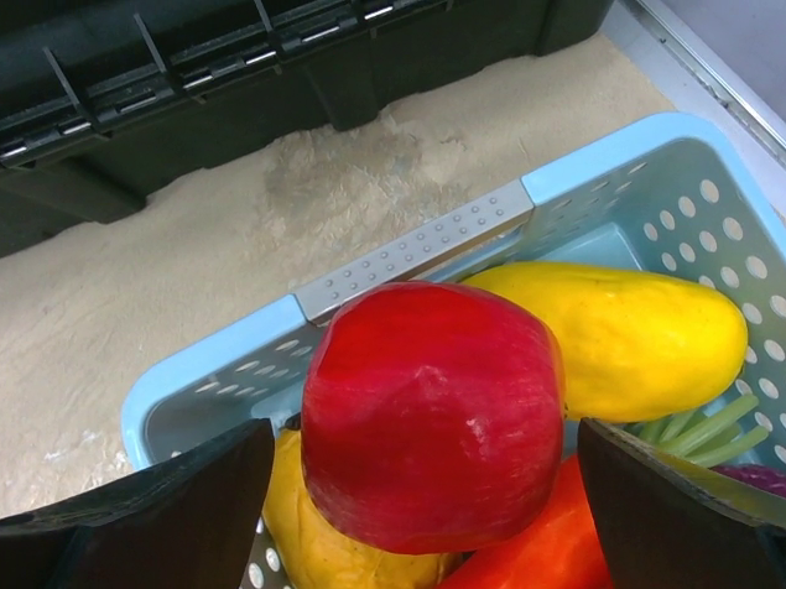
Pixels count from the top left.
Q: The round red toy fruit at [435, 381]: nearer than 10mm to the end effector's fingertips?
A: no
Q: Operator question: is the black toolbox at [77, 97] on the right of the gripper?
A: no
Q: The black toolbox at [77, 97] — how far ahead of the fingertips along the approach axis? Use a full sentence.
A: In the gripper's forward direction, the gap from the tips to the black toolbox at [77, 97] measures 58mm.
